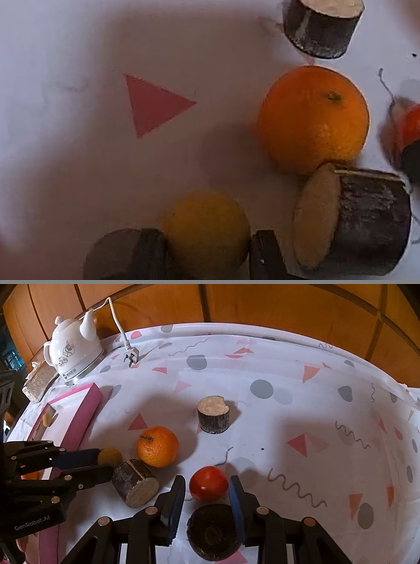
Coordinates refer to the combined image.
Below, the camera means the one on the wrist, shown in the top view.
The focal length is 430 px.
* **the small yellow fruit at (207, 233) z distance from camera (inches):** 4.6
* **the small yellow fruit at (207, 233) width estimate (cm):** 2.4
